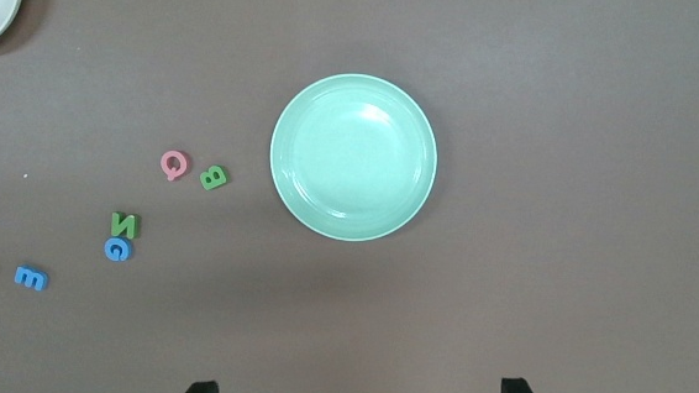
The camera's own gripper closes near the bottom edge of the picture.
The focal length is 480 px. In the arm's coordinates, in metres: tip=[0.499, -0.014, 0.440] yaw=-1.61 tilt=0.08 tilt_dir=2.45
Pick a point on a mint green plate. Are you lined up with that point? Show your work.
Mint green plate: pixel (352, 143)
Spot straight below the gripper: (395, 200)
Gap right in the image ≈ -0.053 m
Gap up in the image ≈ 0.071 m
Image right, in the arm's axes = (cos(yaw), sin(yaw)) = (cos(-1.61), sin(-1.61)) = (-0.039, -0.999)
Image up, in the arm's axes = (-sin(yaw), cos(yaw)) = (0.999, -0.039)
Move = gap right × image right + gap up × image up = -0.053 × (-0.039, -0.999) + 0.071 × (0.999, -0.039) = (0.073, 0.050) m
Target = tip + move = (0.499, -0.014) + (0.073, 0.050) = (0.572, 0.036) m
Distance to move = √(0.073² + 0.050²) = 0.088 m
Lined up (within 0.02 m)? 0.088 ≥ 0.02, so no
